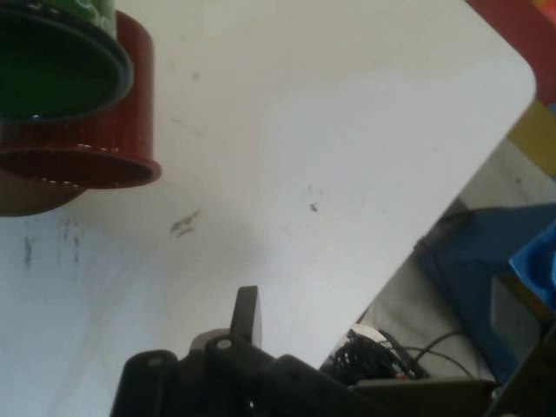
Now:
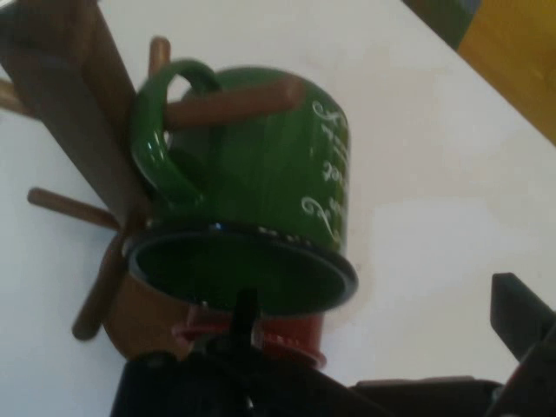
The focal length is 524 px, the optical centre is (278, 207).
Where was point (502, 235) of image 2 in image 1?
[342, 31]
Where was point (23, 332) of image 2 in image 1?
out of view
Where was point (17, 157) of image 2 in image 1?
out of view
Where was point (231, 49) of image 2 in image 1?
out of view
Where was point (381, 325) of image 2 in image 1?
[230, 136]
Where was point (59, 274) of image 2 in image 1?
out of view
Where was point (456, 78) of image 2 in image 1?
out of view
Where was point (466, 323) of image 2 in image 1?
[310, 124]
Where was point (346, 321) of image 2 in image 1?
[193, 137]
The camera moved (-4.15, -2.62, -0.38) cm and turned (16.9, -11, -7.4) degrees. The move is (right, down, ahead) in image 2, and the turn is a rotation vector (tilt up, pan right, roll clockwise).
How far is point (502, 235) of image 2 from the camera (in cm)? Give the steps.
In image 1: (342, 31)
Lens distortion: small
Corrected for the turn = (342, 31) rotated by (-16.9, 11, 7.4) degrees = (455, 204)
Parallax in x = 455 - 502 = -47 px
Pixels from centre = 455 - 278 = 177 px
Depth = (focal length * move right - pixels from centre * move ahead) / parallax = (524 * (-4.15) - 177 * (-0.38)) / (-47) = (-2174.6 - (-67.26)) / (-47) = -2107.34 / (-47) = 44.8 cm
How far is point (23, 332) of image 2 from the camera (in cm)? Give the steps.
In image 1: out of view, so can't triangulate
Estimated depth ~ 41.8 cm
